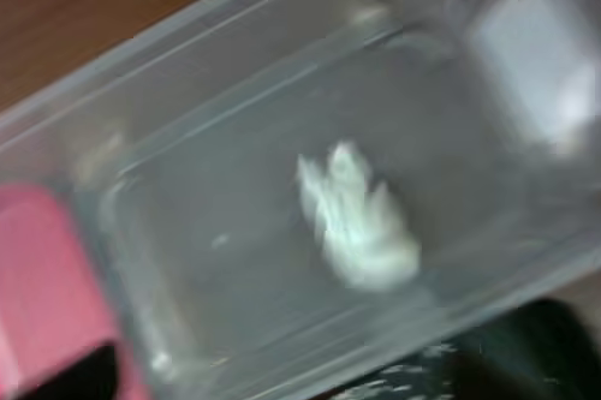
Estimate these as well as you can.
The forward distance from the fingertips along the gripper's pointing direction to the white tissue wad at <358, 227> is 16.6 cm.
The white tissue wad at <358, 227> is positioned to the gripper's right.
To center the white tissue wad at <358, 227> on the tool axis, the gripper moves 5.0 cm right and 4.7 cm down.
